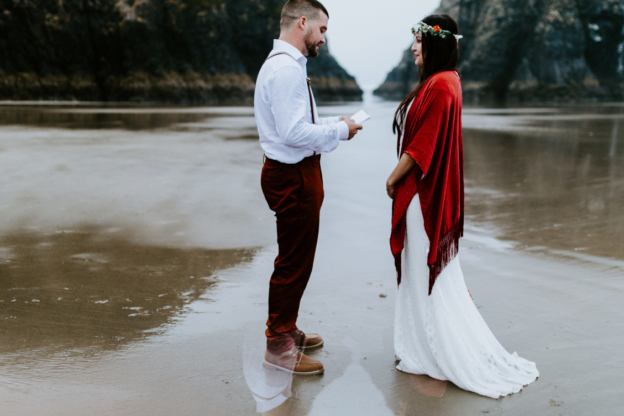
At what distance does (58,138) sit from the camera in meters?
12.8

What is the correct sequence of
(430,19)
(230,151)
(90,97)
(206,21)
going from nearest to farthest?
(430,19) → (230,151) → (90,97) → (206,21)

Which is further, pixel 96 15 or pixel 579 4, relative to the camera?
pixel 579 4

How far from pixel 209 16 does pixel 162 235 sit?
5038 centimetres

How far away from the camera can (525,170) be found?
9.40m

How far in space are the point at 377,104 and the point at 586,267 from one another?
50071 millimetres

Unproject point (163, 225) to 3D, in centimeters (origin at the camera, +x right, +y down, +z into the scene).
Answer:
(-164, 20, 582)

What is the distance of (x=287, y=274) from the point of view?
110 inches

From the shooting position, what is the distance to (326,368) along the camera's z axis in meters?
2.82

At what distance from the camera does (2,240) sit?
16.6 ft

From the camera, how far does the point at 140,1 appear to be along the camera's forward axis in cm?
4788

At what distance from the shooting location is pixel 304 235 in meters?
2.71

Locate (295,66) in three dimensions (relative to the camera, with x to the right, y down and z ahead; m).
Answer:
(-0.08, -0.67, 2.52)

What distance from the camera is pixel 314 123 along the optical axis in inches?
108

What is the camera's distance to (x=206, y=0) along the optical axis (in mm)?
51555

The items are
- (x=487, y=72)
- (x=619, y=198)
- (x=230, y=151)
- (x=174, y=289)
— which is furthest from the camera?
(x=487, y=72)

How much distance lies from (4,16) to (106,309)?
47657mm

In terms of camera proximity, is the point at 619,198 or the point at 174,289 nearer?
the point at 174,289

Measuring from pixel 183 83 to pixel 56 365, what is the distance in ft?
153

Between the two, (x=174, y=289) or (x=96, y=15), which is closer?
(x=174, y=289)

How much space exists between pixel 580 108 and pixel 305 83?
37492 mm

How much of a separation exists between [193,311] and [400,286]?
1.53 meters

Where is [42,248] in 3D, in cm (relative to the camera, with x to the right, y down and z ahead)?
(-247, 37, 485)
